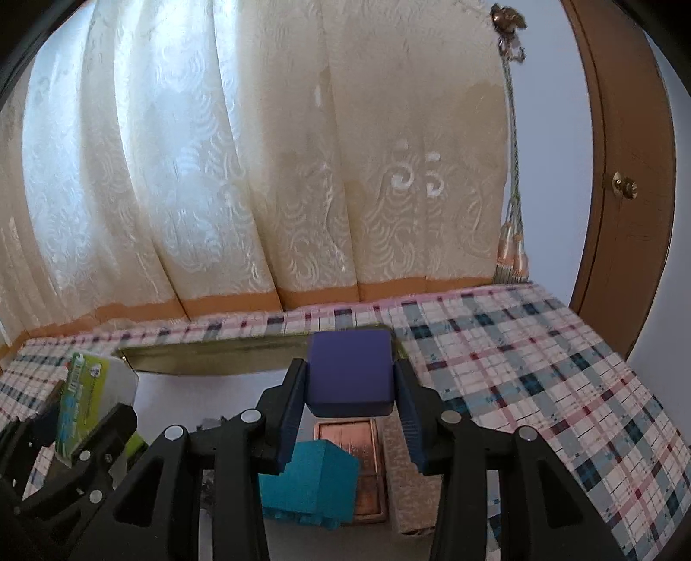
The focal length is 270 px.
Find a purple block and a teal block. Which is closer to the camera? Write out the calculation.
Purple block: at (351, 363), depth ≈ 11.6 cm
Teal block: at (315, 490), depth ≈ 9.1 cm
Depths: 9.1 < 11.6
Closer to the camera: teal block
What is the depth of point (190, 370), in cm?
21.9
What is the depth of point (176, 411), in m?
0.185
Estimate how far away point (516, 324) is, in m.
0.272
